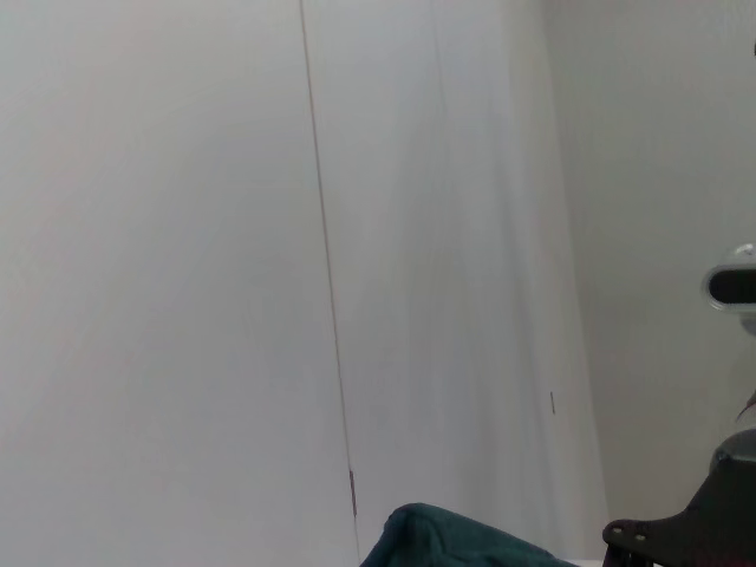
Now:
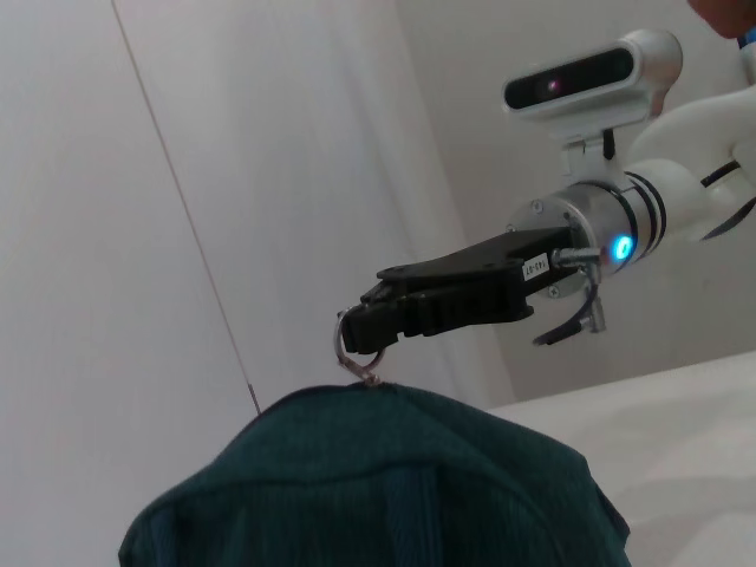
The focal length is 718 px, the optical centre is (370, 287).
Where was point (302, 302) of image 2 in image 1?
[415, 400]
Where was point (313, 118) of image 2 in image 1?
[460, 226]
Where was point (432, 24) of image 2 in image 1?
[592, 159]
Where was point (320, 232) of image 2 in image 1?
[446, 334]
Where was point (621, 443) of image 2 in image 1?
out of view
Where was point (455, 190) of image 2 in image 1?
[585, 323]
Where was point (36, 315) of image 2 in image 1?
[182, 356]
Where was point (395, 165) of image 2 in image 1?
[529, 286]
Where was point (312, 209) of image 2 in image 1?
[442, 311]
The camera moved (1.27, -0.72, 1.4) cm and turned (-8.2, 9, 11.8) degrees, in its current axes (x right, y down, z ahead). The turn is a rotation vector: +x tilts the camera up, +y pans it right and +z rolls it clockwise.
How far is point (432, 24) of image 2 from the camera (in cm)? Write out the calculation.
Match in image 1: (592, 159)
Lens distortion: small
Without the rotation = (592, 159) rotated by (8.2, -9, -11.8) degrees = (439, 24)
Disparity in x = 439 - 432 = 7 px, too small to triangulate
Depth ~ 166.9 cm
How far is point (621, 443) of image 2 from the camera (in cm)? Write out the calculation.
Match in image 1: out of view, so can't triangulate
Depth ~ 69.7 cm
